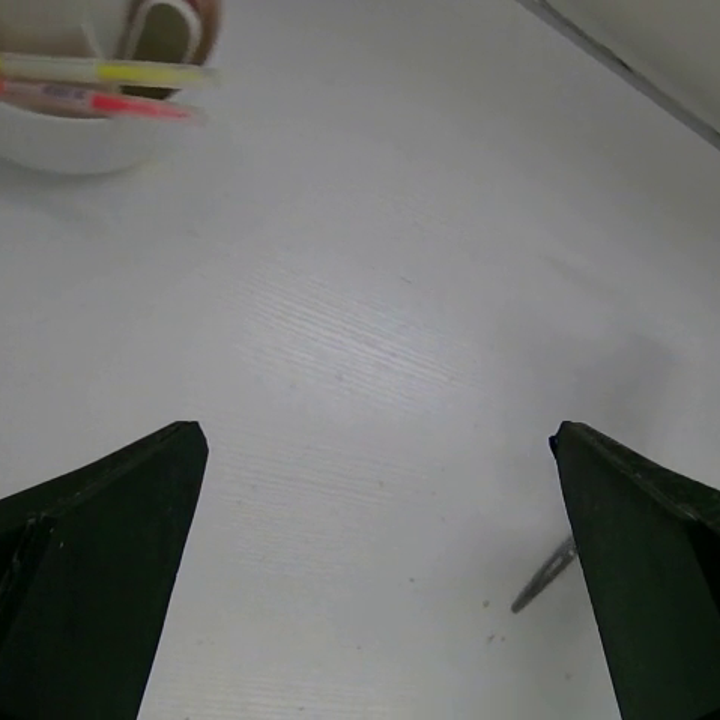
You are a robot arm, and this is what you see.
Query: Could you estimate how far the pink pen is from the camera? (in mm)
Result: 261
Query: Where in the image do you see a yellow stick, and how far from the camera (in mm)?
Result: (68,68), 259 mm
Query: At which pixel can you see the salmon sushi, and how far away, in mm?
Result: Not visible.
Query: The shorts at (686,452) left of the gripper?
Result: Not found.
